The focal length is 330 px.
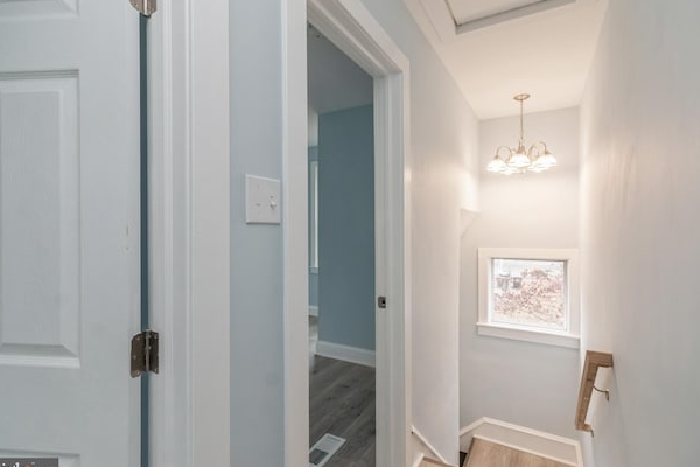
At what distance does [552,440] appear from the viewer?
334cm

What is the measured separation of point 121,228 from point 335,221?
2891 mm

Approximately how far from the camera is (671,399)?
2.71ft

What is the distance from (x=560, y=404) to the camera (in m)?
3.32

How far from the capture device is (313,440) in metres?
1.96

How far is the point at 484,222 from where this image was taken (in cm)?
383

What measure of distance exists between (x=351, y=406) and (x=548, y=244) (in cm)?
264

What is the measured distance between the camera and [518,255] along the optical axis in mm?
3630

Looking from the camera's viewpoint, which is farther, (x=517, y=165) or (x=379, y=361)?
(x=517, y=165)

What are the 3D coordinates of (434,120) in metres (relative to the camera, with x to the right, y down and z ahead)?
(0.59, -0.78, 2.28)

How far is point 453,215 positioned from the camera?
2.77 m

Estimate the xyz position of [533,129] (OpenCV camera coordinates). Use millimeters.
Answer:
(2016, -1143, 3589)

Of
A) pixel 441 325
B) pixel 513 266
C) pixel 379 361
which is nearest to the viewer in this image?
pixel 379 361

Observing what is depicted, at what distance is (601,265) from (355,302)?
7.05 ft

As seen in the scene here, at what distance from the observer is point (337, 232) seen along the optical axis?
3.53 metres

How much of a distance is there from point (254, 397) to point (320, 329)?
9.24 feet

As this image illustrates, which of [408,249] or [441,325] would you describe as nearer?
[408,249]

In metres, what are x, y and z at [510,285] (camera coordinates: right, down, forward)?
(1.86, 0.60, 3.78)

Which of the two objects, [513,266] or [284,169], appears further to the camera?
[513,266]

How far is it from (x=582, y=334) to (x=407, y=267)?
237 centimetres

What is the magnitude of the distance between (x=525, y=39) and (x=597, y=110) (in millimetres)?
659

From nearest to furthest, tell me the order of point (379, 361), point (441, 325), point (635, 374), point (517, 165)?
point (635, 374) < point (379, 361) < point (441, 325) < point (517, 165)

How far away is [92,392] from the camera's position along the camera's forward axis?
2.17ft
